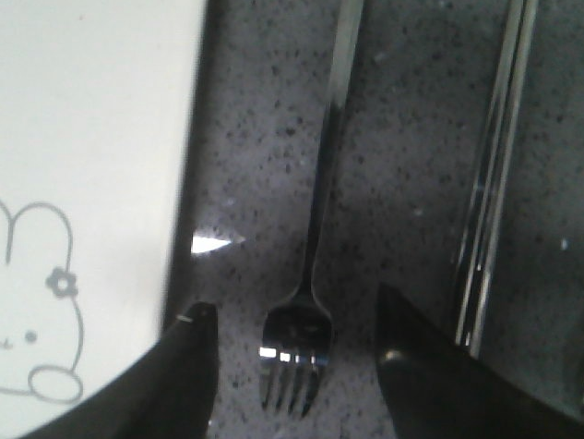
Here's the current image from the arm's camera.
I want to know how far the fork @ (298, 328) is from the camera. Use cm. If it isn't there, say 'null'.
16.5 cm

